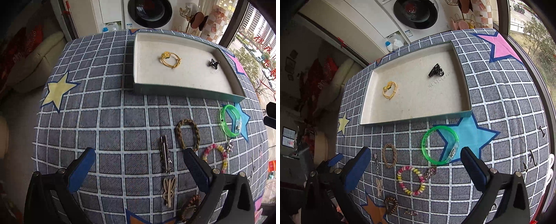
Of the shallow green-walled tray at pixel (186, 91) and the beige rabbit clip at pixel (169, 191), the one with the larger depth is the shallow green-walled tray.
The camera's distance to the silver clip at pixel (165, 158) comes out to 6 inches.
A string stretched from the beige rabbit clip at pixel (169, 191) to the silver clip at pixel (165, 158) would measure 2 inches.
